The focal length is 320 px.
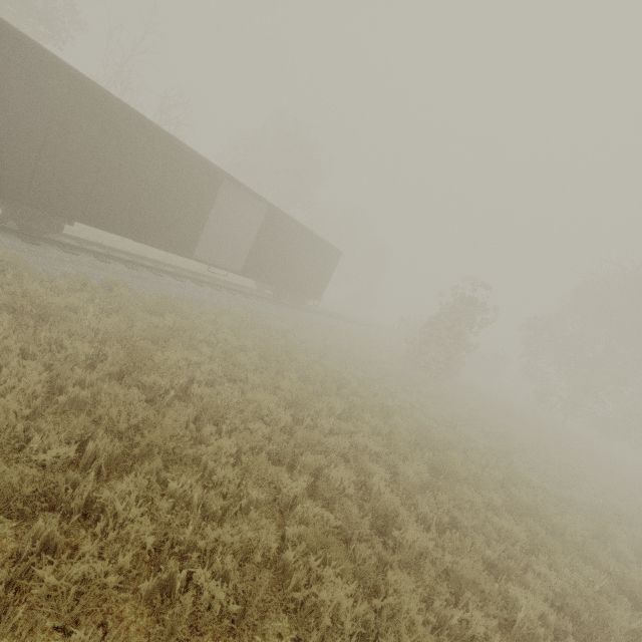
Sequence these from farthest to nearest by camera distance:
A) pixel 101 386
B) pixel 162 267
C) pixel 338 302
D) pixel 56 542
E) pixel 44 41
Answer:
pixel 338 302 → pixel 44 41 → pixel 162 267 → pixel 101 386 → pixel 56 542

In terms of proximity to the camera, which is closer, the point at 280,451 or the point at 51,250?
the point at 280,451

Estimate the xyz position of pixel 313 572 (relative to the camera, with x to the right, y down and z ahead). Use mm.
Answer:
(-92, 3059, 3908)

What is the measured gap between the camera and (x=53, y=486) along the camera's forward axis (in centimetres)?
341

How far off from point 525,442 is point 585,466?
4714 mm

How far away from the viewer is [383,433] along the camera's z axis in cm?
833

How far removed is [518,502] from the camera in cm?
801

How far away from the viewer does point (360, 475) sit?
6559 mm

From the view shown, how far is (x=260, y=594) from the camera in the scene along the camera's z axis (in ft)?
10.2

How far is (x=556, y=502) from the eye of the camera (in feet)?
31.2

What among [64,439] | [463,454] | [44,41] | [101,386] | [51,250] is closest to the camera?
[64,439]

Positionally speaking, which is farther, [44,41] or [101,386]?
[44,41]

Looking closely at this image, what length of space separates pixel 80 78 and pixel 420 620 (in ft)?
42.1

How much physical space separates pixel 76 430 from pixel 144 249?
54.3 ft

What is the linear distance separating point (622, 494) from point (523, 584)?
39.1 ft

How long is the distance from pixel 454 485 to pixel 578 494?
18.5 ft

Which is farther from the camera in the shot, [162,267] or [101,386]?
[162,267]

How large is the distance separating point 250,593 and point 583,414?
31.1m

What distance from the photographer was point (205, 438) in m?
5.57

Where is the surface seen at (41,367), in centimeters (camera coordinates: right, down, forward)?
(-437, 73, 502)

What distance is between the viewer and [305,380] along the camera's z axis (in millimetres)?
10883

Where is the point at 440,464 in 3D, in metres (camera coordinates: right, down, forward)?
(3.04, 3.65, 8.13)
